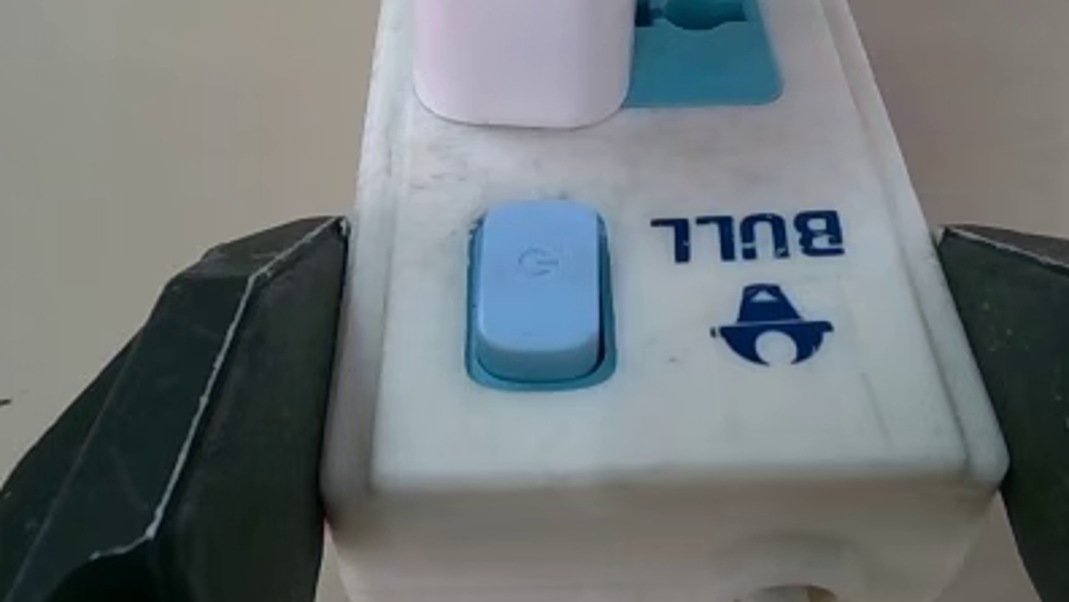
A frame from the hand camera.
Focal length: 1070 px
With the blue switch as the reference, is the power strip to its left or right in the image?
right

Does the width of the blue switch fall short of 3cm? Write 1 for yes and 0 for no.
1

